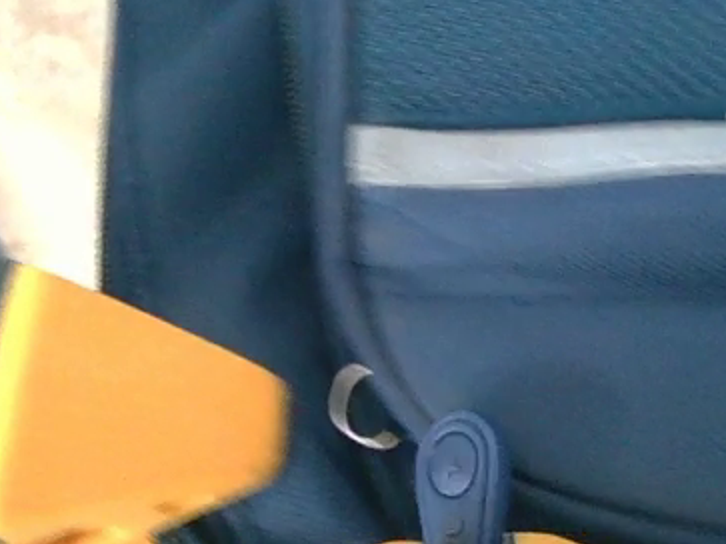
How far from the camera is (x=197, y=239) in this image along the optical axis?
0.14m

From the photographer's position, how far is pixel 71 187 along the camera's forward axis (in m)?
0.41

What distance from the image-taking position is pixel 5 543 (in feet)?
0.32

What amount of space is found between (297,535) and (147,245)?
0.194 ft

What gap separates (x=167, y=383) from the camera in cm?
11.1

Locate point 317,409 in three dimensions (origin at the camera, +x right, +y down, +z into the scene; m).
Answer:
(-0.007, 0.022, 0.127)

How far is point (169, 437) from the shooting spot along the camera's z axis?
10.8 centimetres

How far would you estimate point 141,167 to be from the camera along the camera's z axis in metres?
0.15

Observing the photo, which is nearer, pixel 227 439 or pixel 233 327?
pixel 227 439

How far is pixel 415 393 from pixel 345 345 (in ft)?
0.05

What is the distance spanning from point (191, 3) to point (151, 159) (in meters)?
0.04

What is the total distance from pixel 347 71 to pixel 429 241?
0.03 metres

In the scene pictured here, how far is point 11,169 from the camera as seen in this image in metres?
0.44

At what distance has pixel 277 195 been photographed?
0.15 m

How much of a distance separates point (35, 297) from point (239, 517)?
0.04 metres

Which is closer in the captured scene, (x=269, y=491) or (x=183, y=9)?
(x=269, y=491)

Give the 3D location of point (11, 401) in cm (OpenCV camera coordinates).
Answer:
(-4.3, 1.6, 10.2)

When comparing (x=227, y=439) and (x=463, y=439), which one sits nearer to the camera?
(x=463, y=439)

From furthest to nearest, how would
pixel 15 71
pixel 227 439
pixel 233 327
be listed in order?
pixel 15 71 > pixel 233 327 > pixel 227 439

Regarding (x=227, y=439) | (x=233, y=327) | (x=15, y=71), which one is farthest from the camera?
(x=15, y=71)

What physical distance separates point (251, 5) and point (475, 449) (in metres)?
0.10

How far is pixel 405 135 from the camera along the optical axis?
0.12m

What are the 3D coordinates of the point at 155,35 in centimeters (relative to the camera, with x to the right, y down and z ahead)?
(-4.0, -4.6, 16.1)
